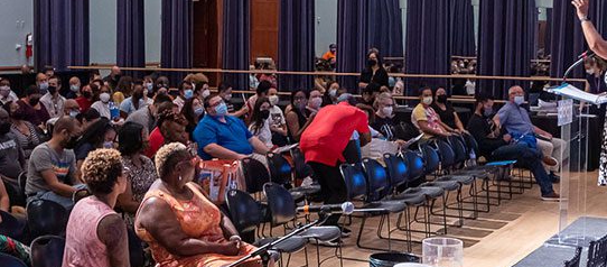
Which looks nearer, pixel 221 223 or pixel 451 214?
pixel 221 223

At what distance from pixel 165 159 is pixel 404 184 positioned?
189 inches

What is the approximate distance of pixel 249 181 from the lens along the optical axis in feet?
28.2

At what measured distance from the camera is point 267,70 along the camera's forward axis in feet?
60.4

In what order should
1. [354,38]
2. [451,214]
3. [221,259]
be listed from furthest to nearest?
[354,38] → [451,214] → [221,259]

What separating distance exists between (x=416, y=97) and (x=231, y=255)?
460 inches

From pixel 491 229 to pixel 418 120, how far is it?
267cm

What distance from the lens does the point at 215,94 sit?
45.3 ft

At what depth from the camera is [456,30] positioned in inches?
659

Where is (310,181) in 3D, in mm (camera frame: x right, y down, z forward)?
(57, 403, 9324)

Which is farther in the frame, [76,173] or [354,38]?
[354,38]

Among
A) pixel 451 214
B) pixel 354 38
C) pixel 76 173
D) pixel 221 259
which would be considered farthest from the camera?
pixel 354 38

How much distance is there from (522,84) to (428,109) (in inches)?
151

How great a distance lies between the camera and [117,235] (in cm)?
481

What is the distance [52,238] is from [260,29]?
1567cm

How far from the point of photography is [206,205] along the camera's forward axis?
557 centimetres

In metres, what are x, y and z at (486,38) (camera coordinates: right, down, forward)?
(2.63, -1.36, 16.28)

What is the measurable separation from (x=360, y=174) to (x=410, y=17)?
855 cm

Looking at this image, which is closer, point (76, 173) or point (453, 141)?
point (76, 173)

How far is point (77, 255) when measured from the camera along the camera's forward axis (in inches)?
194

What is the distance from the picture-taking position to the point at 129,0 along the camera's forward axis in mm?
19422

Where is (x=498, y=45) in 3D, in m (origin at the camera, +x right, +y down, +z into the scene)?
(2.79, -1.26, 16.21)

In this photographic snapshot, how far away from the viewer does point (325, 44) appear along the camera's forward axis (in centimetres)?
1985
